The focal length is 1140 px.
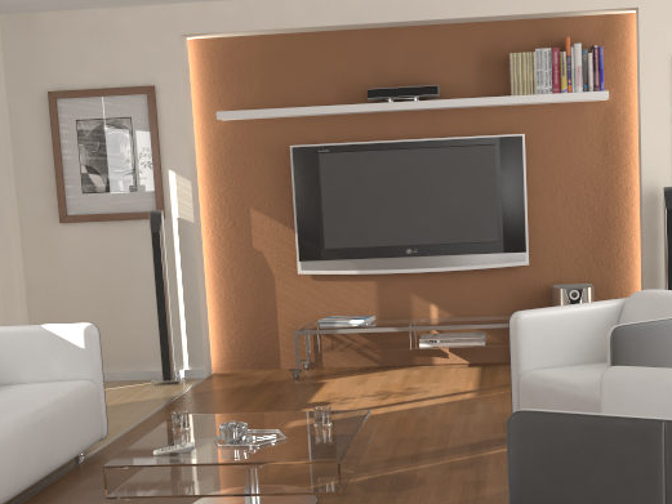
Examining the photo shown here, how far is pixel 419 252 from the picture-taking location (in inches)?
308

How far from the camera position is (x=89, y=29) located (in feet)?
25.9

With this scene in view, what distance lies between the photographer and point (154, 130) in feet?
25.8

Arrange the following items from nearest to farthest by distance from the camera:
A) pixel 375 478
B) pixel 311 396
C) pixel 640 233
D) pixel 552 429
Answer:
pixel 552 429
pixel 375 478
pixel 311 396
pixel 640 233

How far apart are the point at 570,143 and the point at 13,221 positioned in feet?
12.5

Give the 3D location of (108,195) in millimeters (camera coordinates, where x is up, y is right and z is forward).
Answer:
(377, -1536, 7961)

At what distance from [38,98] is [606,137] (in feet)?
12.6

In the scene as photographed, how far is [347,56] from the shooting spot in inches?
311

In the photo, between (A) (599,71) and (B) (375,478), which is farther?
(A) (599,71)

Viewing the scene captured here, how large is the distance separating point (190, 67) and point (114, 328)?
1.87m

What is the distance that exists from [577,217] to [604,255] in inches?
12.7

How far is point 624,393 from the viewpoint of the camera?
3.71 metres

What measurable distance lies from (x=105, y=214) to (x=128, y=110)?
2.37 ft

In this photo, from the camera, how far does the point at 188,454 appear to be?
441 cm

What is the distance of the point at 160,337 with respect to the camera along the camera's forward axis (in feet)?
25.4

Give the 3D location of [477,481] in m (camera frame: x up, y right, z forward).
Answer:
(-0.99, 0.61, 4.85)

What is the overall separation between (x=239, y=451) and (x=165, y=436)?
1.60 feet

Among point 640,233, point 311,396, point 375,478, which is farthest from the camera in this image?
point 640,233

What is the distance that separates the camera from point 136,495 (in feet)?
14.1

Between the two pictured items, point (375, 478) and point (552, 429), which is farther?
point (375, 478)

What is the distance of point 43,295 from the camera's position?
8.10m

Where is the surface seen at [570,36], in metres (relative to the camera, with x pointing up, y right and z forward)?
(1.43, 1.56, 7.65)

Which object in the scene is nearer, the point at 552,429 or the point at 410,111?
the point at 552,429
